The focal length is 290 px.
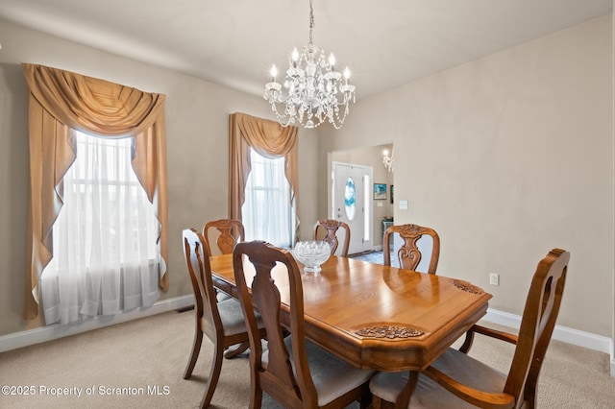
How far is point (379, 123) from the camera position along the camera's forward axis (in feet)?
13.0

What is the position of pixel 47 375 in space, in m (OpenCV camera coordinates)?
(-1.83, 1.21, 2.02)

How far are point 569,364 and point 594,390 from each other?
0.33m

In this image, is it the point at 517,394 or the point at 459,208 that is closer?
the point at 517,394

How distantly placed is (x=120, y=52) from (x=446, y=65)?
342 cm

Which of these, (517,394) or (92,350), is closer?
(517,394)

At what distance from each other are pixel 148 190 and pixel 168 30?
5.02ft

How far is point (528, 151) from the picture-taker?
2.71 meters

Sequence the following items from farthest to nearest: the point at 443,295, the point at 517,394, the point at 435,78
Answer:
the point at 435,78
the point at 443,295
the point at 517,394

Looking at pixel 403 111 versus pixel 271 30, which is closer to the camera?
pixel 271 30

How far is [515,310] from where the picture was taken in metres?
2.80

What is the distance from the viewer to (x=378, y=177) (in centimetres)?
678

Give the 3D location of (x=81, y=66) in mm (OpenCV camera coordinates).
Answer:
(-2132, -1299, 2703)

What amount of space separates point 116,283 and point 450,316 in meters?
2.98

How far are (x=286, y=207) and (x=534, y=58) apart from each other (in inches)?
128

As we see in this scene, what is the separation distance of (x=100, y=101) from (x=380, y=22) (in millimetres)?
2620

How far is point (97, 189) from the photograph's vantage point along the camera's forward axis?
2.74 m

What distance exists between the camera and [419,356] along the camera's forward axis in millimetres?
937

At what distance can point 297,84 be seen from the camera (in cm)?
209

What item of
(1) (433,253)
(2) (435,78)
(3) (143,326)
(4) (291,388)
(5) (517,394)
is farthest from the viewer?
(2) (435,78)

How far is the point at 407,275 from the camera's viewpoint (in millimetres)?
1813

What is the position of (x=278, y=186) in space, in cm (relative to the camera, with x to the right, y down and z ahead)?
(-43, -26, 420)

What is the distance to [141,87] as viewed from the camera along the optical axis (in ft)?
10.1
